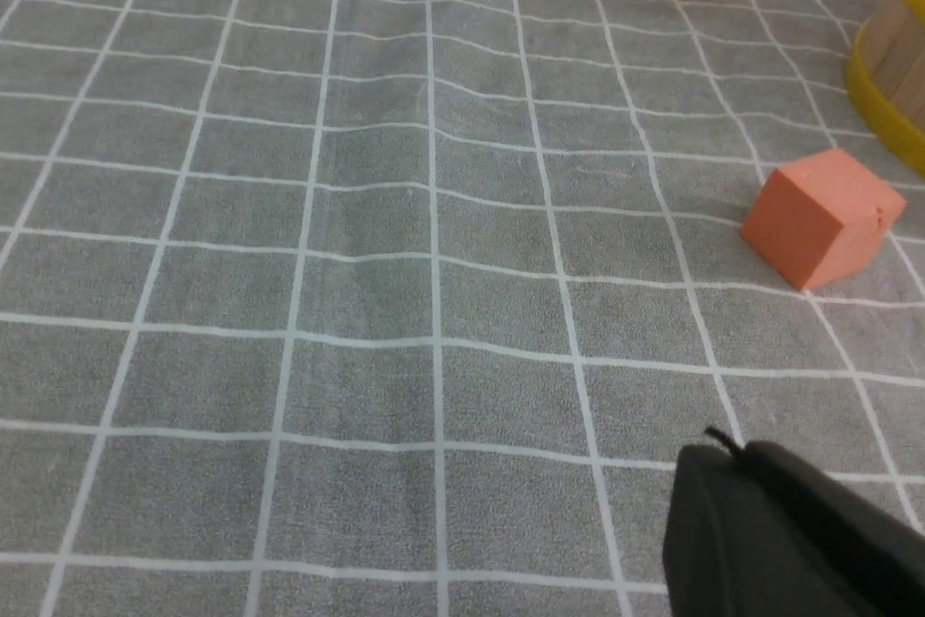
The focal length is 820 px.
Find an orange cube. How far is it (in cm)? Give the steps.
Pixel: (821, 217)
Endpoints: (777, 270), (862, 164)
Apparent size = √((862 − 777)² + (270 − 164)²) = 136 px
True size ≈ 5.0 cm
Distance from the camera = focal length × true size / apparent size = 820 × 5.0 / 136 = 30.1 cm
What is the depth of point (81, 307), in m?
0.27
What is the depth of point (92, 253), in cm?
28.3
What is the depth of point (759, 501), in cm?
9.8
